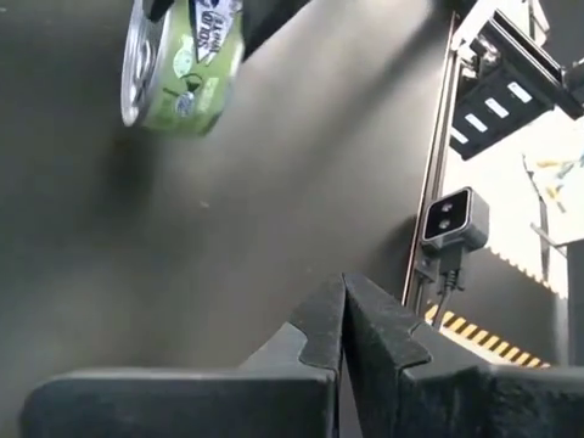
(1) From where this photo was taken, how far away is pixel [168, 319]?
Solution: Pixel [168, 319] is at a depth of 21.7 centimeters.
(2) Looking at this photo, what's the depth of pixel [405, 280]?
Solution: The depth of pixel [405, 280] is 31.2 centimeters.
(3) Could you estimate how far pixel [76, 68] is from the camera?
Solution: In this image, the depth of pixel [76, 68] is roughly 24.7 centimeters.
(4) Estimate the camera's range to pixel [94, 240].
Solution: Measured from the camera, pixel [94, 240] is 21.5 centimeters away.
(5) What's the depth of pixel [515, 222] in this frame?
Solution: The camera is separated from pixel [515, 222] by 201.8 centimeters.
